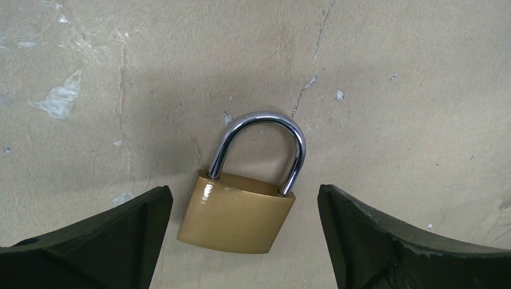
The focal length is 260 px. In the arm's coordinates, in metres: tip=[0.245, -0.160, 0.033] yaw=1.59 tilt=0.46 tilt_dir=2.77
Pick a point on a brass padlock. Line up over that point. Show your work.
Brass padlock: pixel (240, 206)
Going straight down, the gripper lands at: (240, 171)
Gap right in the picture ≈ -0.003 m
Gap up in the picture ≈ -0.016 m
Picture right, in the arm's axes = (cos(yaw), sin(yaw)) = (cos(1.59), sin(1.59)) = (-0.019, 1.000)
Picture up, in the arm's axes = (-sin(yaw), cos(yaw)) = (-1.000, -0.019)
Move = gap right × picture right + gap up × picture up = -0.003 × (-0.019, 1.000) + (-0.016) × (-1.000, -0.019) = (0.016, -0.003) m
Target = tip + move = (0.245, -0.160) + (0.016, -0.003) = (0.261, -0.163) m
Length of the move = √(0.016² + (-0.003)²) = 0.016 m
Lined up before moving (within 0.02 m)? 0.016 < 0.02, so yes
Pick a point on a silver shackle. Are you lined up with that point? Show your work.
Silver shackle: pixel (252, 118)
Going straight down, the gripper lands at: (240, 171)
Gap right in the picture ≈ 0.008 m
Gap up in the picture ≈ 0.036 m
Picture right, in the arm's axes = (cos(yaw), sin(yaw)) = (cos(1.59), sin(1.59)) = (-0.019, 1.000)
Picture up, in the arm's axes = (-sin(yaw), cos(yaw)) = (-1.000, -0.019)
Move = gap right × picture right + gap up × picture up = 0.008 × (-0.019, 1.000) + 0.036 × (-1.000, -0.019) = (-0.036, 0.007) m
Target = tip + move = (0.245, -0.160) + (-0.036, 0.007) = (0.209, -0.153) m
Length of the move = √((-0.036)² + 0.007²) = 0.037 m
Lined up (within 0.02 m)? 0.037 ≥ 0.02, so no
